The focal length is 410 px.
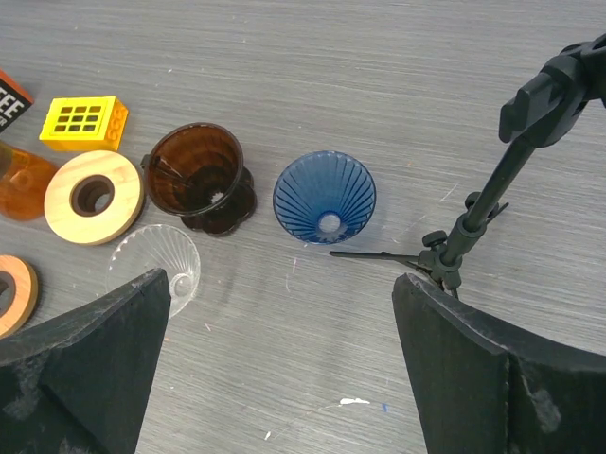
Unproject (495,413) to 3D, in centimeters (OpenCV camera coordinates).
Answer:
(3.7, 3.6, 7.9)

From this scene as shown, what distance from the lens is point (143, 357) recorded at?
0.397 feet

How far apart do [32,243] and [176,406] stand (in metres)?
0.28

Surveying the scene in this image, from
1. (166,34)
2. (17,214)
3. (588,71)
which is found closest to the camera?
(588,71)

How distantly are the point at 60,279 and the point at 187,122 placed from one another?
0.826 ft

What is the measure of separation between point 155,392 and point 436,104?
45.0 centimetres

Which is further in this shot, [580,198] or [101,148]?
[101,148]

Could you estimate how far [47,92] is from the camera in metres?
0.59

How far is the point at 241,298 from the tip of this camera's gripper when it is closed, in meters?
0.30

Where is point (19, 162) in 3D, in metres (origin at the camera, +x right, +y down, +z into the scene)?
(-0.337, -0.077, 0.471)

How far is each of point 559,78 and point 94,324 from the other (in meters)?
0.15

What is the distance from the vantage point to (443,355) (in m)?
0.10

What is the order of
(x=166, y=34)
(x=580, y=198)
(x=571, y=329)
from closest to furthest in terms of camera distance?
(x=571, y=329) → (x=580, y=198) → (x=166, y=34)

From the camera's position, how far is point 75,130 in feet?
1.69

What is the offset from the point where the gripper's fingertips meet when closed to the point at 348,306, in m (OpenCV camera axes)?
(0.055, 0.062, 0.273)

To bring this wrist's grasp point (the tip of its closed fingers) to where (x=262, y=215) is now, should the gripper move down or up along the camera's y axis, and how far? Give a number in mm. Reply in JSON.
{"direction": "up", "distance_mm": 33}

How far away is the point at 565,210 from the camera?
42.4 centimetres

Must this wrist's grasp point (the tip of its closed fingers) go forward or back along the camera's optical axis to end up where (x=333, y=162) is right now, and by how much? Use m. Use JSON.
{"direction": "forward", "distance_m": 0.255}

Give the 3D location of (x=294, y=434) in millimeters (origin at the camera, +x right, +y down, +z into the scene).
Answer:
(-9, 199, 388)

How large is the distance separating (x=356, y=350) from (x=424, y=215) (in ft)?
0.53

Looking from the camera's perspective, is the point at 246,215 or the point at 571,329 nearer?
the point at 571,329

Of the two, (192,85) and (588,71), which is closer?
(588,71)

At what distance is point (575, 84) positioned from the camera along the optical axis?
0.14 m

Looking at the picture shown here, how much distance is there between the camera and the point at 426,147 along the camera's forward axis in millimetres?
471

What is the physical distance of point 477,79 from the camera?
491 mm

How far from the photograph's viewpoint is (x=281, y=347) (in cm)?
41.8

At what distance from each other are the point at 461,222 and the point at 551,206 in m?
0.21
